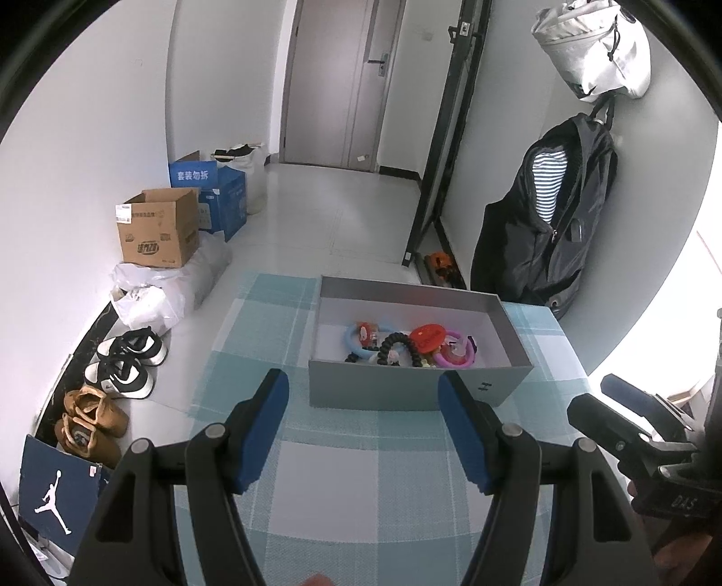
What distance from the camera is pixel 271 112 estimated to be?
1798mm

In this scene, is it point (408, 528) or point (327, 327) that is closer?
point (408, 528)

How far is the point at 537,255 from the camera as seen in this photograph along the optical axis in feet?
1.343

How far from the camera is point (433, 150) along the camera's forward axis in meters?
0.813

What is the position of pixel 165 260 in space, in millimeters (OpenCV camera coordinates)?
(-620, -147, 709)

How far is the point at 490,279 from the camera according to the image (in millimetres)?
509

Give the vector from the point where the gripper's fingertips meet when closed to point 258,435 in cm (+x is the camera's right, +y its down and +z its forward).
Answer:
(-3.2, 0.6, -5.4)

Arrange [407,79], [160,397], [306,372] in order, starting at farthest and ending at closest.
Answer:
[407,79] > [160,397] > [306,372]

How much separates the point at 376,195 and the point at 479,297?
67.15 inches

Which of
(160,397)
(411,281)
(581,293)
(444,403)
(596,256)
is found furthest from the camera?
(411,281)

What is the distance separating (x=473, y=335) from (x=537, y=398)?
0.341 ft

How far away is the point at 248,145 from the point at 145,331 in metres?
1.031

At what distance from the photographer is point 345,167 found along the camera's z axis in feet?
7.221

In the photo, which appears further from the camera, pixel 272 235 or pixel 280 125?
pixel 280 125

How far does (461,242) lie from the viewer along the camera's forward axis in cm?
116.2

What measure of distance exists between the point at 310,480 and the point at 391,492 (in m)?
0.059

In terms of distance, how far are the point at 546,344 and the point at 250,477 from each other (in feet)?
1.208

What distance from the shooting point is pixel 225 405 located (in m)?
0.196

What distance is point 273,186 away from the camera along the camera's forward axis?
1.694 meters

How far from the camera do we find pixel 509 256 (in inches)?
17.40

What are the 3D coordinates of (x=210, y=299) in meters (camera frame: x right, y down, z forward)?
(-0.519, -0.028, 0.851)

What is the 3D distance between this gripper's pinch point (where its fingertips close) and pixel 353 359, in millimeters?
118

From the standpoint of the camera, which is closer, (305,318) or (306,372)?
(306,372)

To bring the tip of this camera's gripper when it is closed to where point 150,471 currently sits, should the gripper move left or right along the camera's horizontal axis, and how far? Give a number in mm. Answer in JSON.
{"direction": "left", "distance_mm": 59}

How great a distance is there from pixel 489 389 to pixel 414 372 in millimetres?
80

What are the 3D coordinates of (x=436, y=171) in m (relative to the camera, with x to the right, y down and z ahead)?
(0.257, -0.470, 0.855)

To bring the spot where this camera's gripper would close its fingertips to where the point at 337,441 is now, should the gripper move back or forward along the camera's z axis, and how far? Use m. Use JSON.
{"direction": "forward", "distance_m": 0.064}
